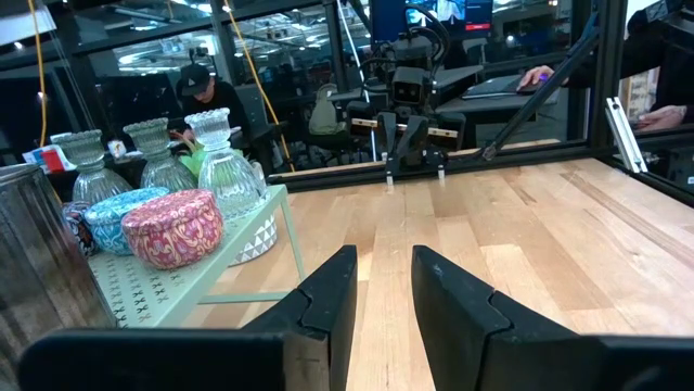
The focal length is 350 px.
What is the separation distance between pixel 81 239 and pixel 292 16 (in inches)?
125.44

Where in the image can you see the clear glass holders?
[231,163]

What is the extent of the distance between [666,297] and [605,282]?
47 mm

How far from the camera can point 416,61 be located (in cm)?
57.3

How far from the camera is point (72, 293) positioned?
0.155 metres

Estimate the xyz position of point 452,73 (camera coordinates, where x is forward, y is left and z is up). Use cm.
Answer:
(138.0, -40.4, 49.7)

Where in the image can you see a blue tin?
(120, 215)

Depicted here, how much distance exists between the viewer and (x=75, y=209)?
28.4 centimetres

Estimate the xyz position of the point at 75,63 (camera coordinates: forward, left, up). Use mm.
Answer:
(3141, 2487, 1229)

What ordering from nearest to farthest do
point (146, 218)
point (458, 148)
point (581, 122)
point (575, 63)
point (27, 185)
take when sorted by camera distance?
point (27, 185) < point (146, 218) < point (458, 148) < point (575, 63) < point (581, 122)

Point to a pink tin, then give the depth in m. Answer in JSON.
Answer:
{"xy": [174, 226], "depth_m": 0.228}

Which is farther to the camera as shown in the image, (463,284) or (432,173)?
(432,173)

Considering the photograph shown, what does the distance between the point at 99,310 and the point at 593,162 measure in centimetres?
79.3

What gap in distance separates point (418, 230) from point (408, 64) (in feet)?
0.889

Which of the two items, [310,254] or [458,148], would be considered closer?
[310,254]

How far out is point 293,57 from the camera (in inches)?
121.71

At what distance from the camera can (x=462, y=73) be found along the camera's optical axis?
1.402m

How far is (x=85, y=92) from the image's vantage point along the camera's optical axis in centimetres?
319.3

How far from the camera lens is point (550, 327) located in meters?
0.060

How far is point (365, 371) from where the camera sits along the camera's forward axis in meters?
0.306
